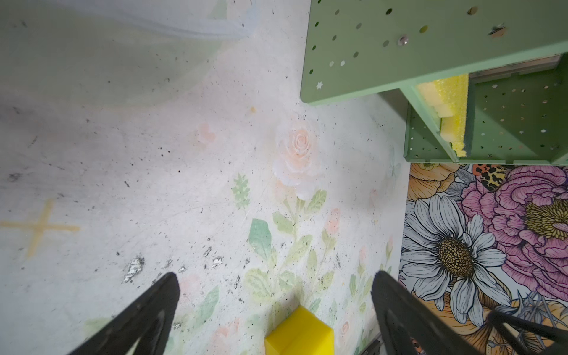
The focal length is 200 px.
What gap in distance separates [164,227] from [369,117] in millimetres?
419

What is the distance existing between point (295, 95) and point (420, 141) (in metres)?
0.510

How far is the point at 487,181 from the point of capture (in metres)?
0.589

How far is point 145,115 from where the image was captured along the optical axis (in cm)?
15.1

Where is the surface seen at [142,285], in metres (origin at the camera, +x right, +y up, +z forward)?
(-0.105, -0.084, 0.155)

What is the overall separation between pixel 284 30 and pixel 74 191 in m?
0.251

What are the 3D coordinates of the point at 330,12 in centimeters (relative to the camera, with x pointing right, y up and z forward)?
(6.6, 18.3, 24.7)

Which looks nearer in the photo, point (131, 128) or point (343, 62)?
point (131, 128)

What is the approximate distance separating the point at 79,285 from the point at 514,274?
2.880 ft

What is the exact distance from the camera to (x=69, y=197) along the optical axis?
0.126 meters

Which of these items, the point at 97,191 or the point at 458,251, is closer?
the point at 97,191

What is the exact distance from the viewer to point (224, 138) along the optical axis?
19.7 centimetres

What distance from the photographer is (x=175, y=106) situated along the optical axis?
0.165m

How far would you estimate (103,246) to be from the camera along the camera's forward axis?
0.138 meters

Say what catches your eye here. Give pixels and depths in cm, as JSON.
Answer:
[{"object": "thick yellow sponge block", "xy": [299, 333], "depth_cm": 25.3}]

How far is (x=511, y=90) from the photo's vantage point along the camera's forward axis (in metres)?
0.468

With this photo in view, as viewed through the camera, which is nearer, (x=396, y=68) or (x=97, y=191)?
(x=97, y=191)

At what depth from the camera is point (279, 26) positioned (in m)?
0.237
